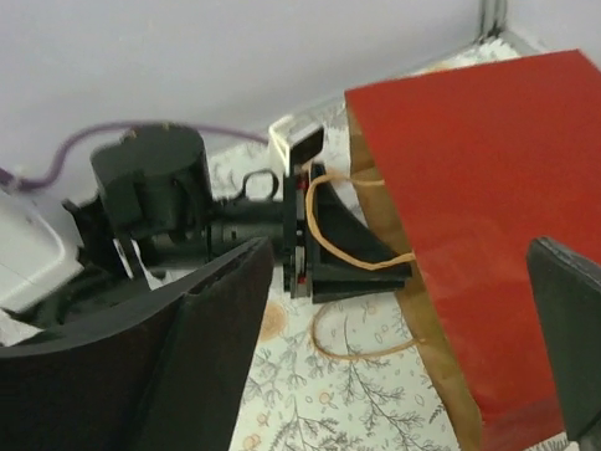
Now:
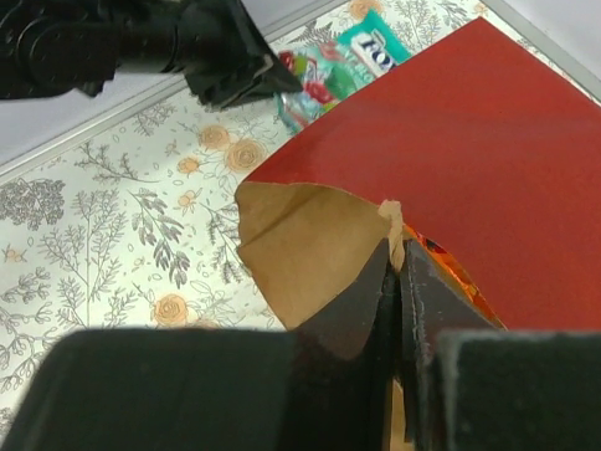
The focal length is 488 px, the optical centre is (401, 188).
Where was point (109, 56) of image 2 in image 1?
moved
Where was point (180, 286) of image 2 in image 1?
hidden
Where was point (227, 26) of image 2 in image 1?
moved
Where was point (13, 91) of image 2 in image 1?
moved
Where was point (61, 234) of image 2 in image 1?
hidden
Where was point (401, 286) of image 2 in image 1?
on the gripper
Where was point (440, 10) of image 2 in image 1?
hidden
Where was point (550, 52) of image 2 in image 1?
out of view
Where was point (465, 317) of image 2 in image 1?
on the gripper
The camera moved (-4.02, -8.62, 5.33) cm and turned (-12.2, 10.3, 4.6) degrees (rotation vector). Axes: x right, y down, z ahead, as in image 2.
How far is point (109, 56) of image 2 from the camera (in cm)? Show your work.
Same point in image 1: it moved, so can't triangulate
Depth ≈ 28.3 cm
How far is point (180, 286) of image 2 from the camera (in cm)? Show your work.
Same point in image 1: hidden, so can't triangulate
Depth ≈ 42.1 cm
